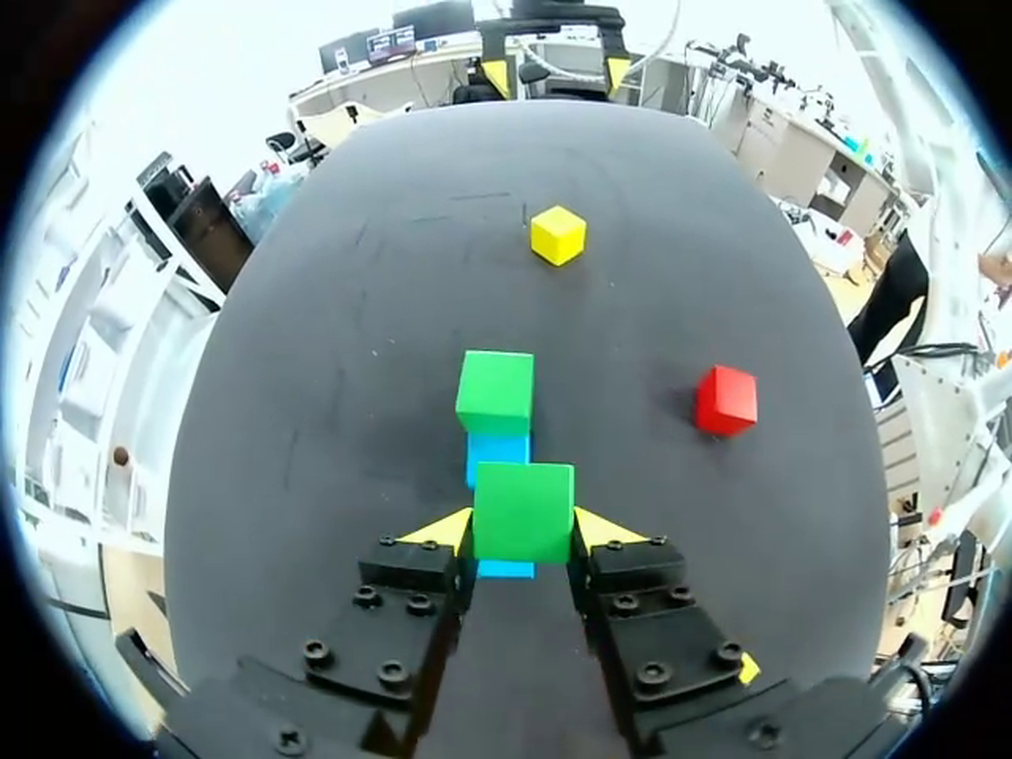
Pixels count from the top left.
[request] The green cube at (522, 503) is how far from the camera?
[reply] I'd say 9.2 centimetres.
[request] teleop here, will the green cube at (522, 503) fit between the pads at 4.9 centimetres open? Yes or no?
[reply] Yes.
